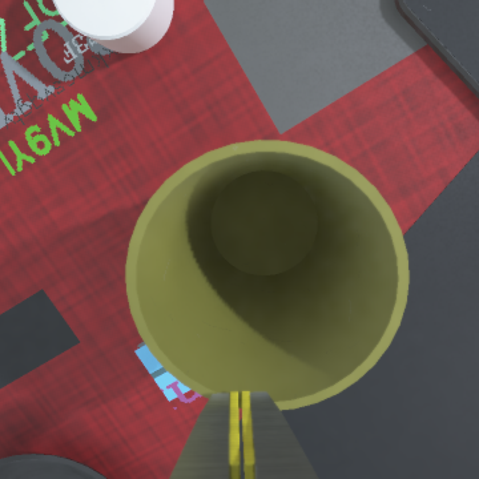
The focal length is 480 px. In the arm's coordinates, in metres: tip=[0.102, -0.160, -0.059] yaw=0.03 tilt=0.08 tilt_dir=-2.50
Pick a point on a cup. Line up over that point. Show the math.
Cup: at (268, 273)
Spot straight below the gripper: (240, 400)
Error right in the image ≈ 0.010 m
Error up in the image ≈ 0.012 m
Image right, in the arm's axes = (cos(yaw), sin(yaw)) = (cos(0.03), sin(0.03)) = (1.000, 0.030)
Image up, in the arm's axes = (-sin(yaw), cos(yaw)) = (-0.030, 1.000)
Move = error right × image right + error up × image up = 0.010 × (1.000, 0.030) + 0.012 × (-0.030, 1.000) = (0.010, 0.012) m
Goal = tip + move = (0.102, -0.160) + (0.010, 0.012) = (0.112, -0.148) m
Length of the move = √(0.010² + 0.012²) = 0.016 m
Lined up before the move (within 0.02 m)? 0.016 < 0.02, so yes
